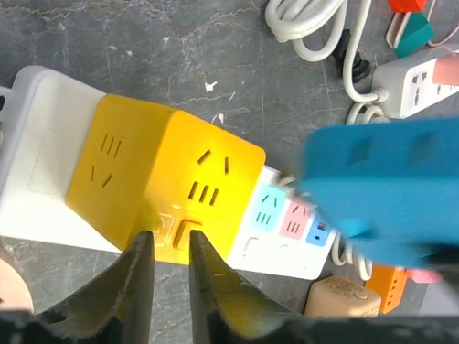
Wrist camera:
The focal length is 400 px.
Operator: Find the distance between the chunky yellow plastic plug block near column 165, row 174 and the camera. Report lengths in cm. Tell me briefly.
Robot: About 15.0cm.
Operator: From the wrist camera view, how far is the socket strip near column 402, row 76 from the fingertips? Report lengths in cm. Tell me briefly.
Robot: I'd put it at 32.7cm.
Operator: Say the depth of the long white power strip near column 45, row 108. Report lengths in cm. Tell me briefly.
Robot: 17.3cm.
Operator: Quick one: lateral offset from the jaws to the long white power strip near column 45, row 108? Report lengths in cm. Tell me briefly.
Robot: About 5.4cm to the left.
